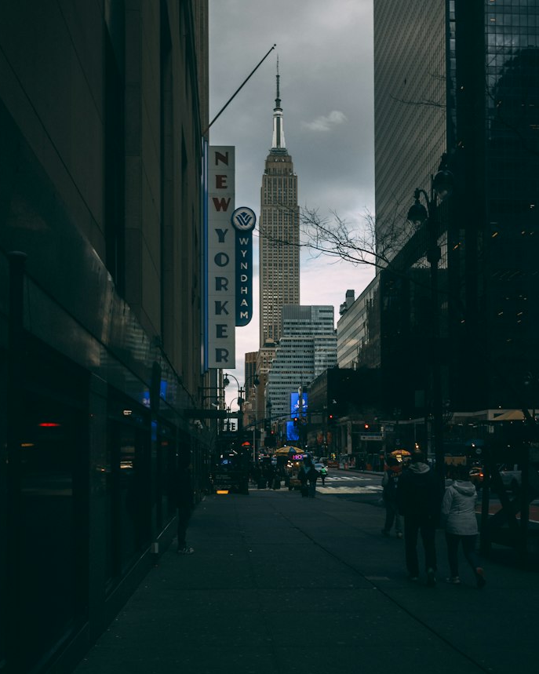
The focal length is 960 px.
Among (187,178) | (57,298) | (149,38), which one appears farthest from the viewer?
(187,178)

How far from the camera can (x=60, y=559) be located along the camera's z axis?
7965 millimetres

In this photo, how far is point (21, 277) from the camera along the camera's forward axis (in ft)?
18.0

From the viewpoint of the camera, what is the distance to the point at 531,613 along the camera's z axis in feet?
36.2

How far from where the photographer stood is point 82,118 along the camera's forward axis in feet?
32.8

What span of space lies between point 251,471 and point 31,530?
5930cm

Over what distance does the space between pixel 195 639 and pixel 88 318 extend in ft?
11.3

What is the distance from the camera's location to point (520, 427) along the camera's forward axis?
16.0 m

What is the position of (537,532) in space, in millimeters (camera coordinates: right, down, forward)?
(4589, 3351, 16412)

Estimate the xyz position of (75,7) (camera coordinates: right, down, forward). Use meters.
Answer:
(-1.89, -3.21, 9.39)

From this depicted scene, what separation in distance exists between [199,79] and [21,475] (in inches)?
1654

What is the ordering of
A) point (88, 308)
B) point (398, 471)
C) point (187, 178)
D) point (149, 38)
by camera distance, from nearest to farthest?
point (88, 308) → point (149, 38) → point (398, 471) → point (187, 178)

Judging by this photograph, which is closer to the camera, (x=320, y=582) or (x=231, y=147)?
(x=320, y=582)

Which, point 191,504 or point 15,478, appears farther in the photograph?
point 191,504

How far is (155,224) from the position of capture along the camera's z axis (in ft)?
61.5

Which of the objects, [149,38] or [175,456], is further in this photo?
[175,456]

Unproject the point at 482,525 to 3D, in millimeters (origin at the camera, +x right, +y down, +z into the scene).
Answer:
(3984, 3515, 17872)

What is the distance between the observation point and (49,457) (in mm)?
7455

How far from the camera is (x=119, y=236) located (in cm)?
1462

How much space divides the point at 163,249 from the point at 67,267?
15086 millimetres

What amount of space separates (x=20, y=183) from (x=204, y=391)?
46.9 m

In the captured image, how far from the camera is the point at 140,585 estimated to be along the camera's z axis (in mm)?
13694

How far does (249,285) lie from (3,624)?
44.4 m
